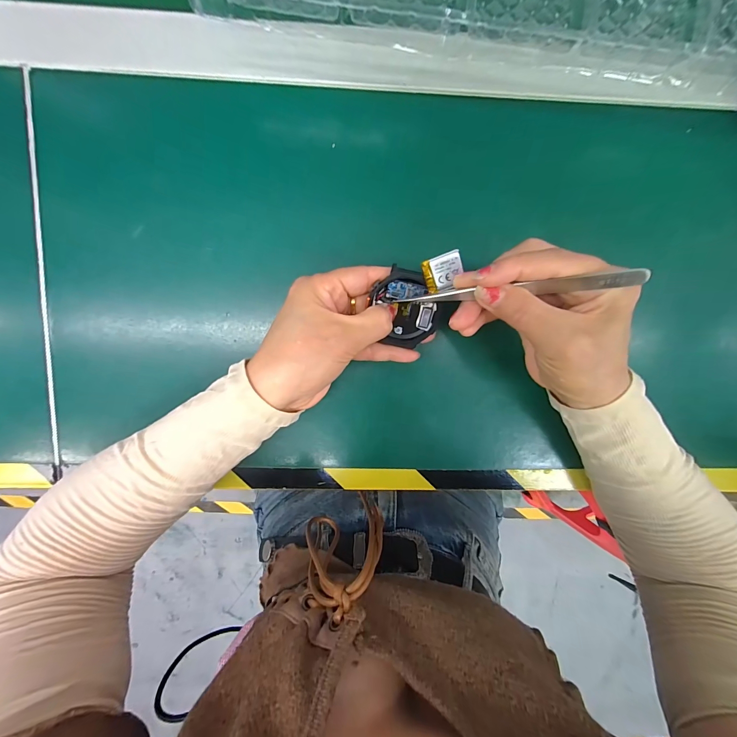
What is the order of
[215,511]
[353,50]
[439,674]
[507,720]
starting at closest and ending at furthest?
[507,720]
[439,674]
[353,50]
[215,511]

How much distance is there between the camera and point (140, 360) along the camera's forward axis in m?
0.246

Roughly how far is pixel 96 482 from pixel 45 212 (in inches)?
7.78

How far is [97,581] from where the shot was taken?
206mm

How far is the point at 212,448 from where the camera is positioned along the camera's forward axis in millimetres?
196

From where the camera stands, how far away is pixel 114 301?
24.5 cm

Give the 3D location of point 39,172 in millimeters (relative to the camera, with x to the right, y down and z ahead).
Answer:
(-236, -140, 231)

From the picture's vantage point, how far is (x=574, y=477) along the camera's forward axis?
0.916 feet

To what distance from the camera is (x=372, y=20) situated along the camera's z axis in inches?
7.53

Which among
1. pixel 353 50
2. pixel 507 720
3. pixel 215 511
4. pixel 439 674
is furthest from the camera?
pixel 215 511

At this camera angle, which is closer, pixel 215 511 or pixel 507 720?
pixel 507 720

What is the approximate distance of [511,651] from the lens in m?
0.190

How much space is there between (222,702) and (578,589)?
121.6cm

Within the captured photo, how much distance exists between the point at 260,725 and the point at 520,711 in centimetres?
13.0

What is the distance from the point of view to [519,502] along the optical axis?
105.6cm

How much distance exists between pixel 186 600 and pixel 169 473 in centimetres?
118.9

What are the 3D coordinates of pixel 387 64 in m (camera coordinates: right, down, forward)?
(0.014, -0.222, 0.236)

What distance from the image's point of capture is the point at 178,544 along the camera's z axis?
40.86 inches

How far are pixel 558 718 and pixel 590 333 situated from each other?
0.194 m

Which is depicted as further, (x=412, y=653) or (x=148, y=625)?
(x=148, y=625)

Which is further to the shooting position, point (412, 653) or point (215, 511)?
point (215, 511)

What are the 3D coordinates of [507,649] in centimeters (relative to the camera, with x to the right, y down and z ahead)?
(8.2, 16.6, 19.0)

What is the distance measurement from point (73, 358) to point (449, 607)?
32.2 centimetres
